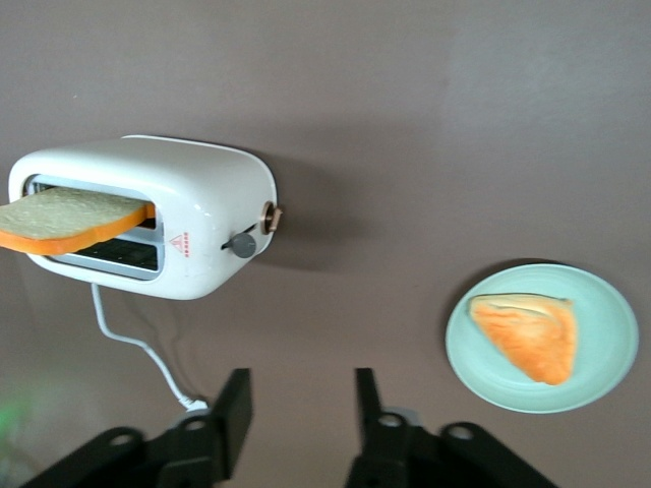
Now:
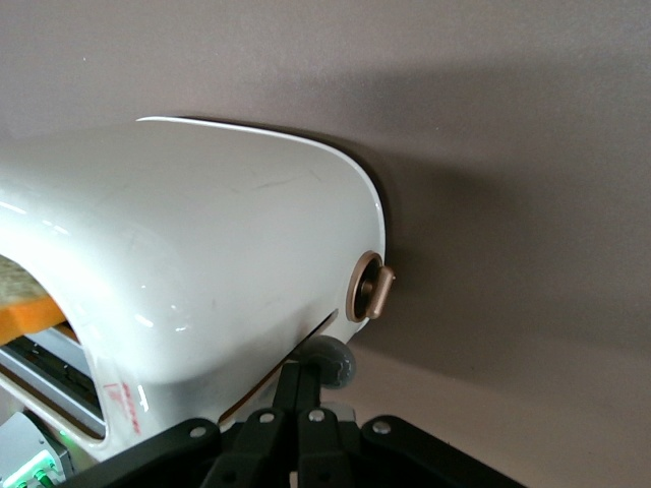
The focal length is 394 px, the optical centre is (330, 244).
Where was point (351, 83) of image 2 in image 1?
[256, 123]
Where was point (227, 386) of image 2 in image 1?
[222, 237]
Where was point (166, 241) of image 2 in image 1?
[199, 181]
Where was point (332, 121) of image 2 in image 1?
[247, 141]
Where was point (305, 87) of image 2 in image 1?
[232, 124]
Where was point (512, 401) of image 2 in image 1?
[342, 278]
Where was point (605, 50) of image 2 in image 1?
[356, 117]
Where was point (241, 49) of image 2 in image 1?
[195, 102]
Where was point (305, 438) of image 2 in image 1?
on the gripper
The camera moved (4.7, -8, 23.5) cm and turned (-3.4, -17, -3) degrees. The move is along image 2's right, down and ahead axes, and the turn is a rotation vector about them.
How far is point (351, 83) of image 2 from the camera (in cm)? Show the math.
Same point in image 1: (256, 123)
Lens distortion: small
Corrected for the turn = (256, 123) rotated by (3.4, 17, 3) degrees = (381, 97)
Disparity in x = 381 - 351 = 30 px
Pixels from centre = 381 - 330 = 51 px
Depth = (focal length * move right - pixels from centre * move ahead) / disparity = (394 * 4.7 - 51 * 23.5) / 30 = (1851.8 - 1198.5) / 30 = 653.3 / 30 = 21.8 cm
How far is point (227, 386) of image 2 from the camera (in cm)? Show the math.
Same point in image 1: (222, 237)
Lens distortion: small
Corrected for the turn = (222, 237) rotated by (3.4, 17, 3) degrees = (342, 212)
Disparity in y = 212 - 386 = -174 px
Pixels from centre = 212 - 244 = -32 px
Depth = (focal length * move down - pixels from centre * move ahead) / disparity = (394 * (-8) - (-32) * 23.5) / (-174) = (-3152 - (-752)) / (-174) = -2400 / (-174) = 13.8 cm
